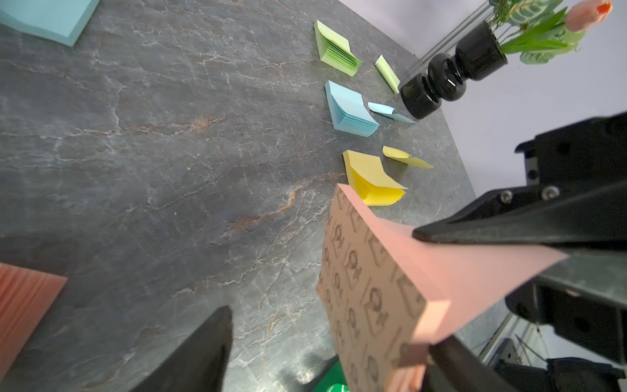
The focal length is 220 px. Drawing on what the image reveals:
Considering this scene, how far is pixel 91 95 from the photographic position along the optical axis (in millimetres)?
169

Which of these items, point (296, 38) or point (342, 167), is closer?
point (342, 167)

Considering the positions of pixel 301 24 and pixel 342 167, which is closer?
pixel 342 167

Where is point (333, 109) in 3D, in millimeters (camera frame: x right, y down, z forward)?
(27, -119, 332)

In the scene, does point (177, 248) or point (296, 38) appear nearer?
point (177, 248)

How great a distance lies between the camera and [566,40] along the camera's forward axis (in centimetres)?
34.2

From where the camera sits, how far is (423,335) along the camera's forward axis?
62 mm

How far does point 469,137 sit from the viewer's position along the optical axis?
63.9 centimetres

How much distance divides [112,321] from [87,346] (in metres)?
0.014

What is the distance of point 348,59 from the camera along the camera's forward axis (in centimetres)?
38.9

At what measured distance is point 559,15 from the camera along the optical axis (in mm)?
322

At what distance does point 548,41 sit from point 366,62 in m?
0.293

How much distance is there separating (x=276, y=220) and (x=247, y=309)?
8.0 cm

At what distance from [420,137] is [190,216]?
49.7 cm

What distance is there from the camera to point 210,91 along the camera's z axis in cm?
23.1

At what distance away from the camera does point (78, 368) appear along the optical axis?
0.409ft

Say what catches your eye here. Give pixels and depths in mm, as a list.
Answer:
- yellow page (407, 159): 417 mm

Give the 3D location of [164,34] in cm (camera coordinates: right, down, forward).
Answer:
(-15.3, -15.0, 22.1)
